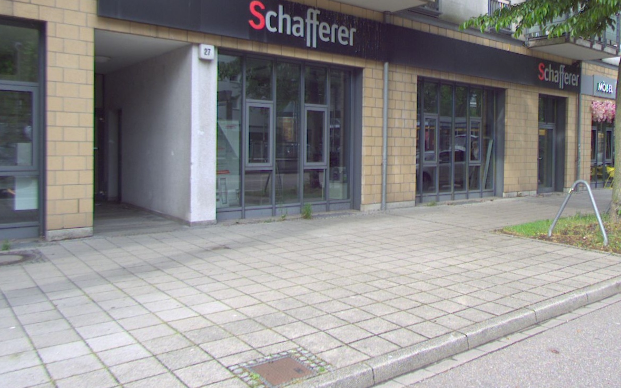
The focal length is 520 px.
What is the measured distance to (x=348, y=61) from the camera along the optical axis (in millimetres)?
10576

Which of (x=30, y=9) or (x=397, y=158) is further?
(x=397, y=158)

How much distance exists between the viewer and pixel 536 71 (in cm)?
1426

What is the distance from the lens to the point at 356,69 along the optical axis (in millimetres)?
11155

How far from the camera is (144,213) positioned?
10.5 metres

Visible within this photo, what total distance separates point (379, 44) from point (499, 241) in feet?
16.6

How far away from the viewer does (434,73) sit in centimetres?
1212

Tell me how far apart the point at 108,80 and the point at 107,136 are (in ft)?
4.14

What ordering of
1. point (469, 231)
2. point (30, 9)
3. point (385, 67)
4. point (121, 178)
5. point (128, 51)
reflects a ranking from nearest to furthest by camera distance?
point (30, 9), point (469, 231), point (128, 51), point (385, 67), point (121, 178)

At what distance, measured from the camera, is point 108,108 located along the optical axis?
42.1 feet

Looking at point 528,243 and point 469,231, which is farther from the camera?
point 469,231

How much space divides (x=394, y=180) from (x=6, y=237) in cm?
723

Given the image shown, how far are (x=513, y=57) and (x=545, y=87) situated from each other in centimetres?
201

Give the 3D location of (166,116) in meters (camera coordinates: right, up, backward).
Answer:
(-2.60, 1.39, -9.76)

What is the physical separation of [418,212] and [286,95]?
1031 centimetres

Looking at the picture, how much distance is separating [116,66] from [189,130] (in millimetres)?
3963

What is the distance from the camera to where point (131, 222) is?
9.26 meters

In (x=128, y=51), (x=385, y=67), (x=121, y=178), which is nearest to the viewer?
(x=128, y=51)

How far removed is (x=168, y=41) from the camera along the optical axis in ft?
28.8

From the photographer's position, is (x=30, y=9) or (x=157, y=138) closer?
(x=30, y=9)

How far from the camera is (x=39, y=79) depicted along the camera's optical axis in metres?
7.82

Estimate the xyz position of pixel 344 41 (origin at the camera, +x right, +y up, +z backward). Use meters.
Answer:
(0.69, 2.94, -10.28)

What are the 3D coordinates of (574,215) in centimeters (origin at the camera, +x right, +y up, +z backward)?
(542, -43, -1036)
